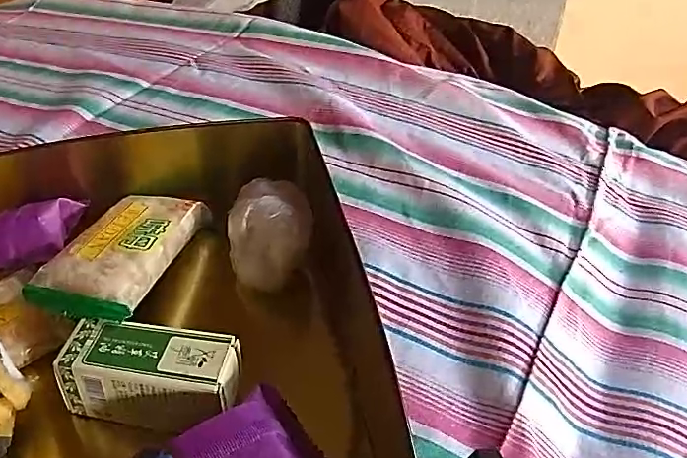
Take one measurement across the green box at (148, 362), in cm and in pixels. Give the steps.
Actual size ≈ 4.2 cm
Opposite edges: (139, 427), (154, 326)
Size in the image = √((154 - 139)² + (427 - 326)²) = 102 px
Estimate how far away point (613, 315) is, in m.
0.30
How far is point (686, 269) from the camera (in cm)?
31.2
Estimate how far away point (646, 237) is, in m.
0.34
